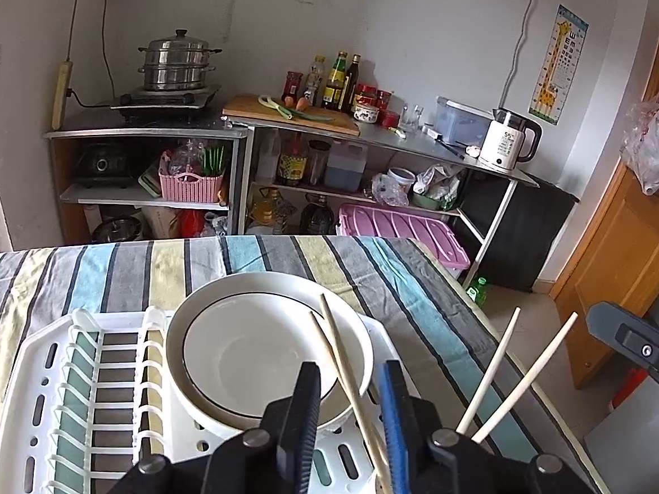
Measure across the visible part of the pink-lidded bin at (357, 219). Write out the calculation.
Physical span ≈ 58.0 cm
Edge pixels: (339, 210), (465, 252)
Span in pixels = √((465 − 339)² + (252 − 210)²) = 133 px
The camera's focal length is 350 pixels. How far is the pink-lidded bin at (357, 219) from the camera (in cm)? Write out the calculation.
Depth = focal length × physical span / span in pixels = 350 × 58.0 / 133 = 152.6 cm
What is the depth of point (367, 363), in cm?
25.0
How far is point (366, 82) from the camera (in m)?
1.309
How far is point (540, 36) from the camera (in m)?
1.205
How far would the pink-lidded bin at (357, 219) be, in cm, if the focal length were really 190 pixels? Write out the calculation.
Depth = focal length × physical span / span in pixels = 190 × 58.0 / 133 = 82.9 cm
